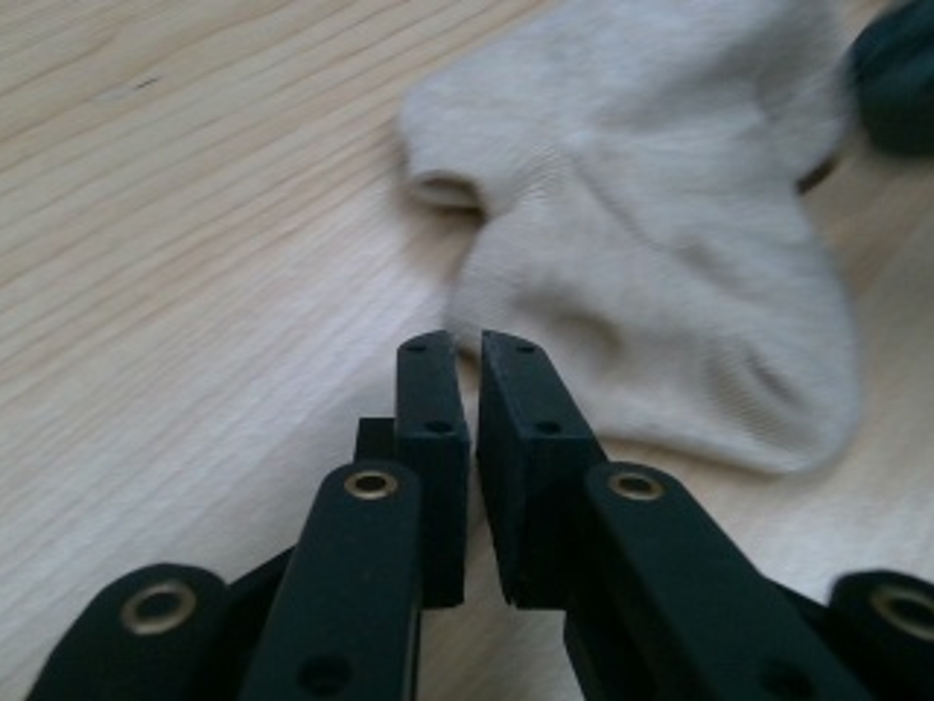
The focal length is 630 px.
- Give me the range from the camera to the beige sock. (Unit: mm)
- Estimated at 143 mm.
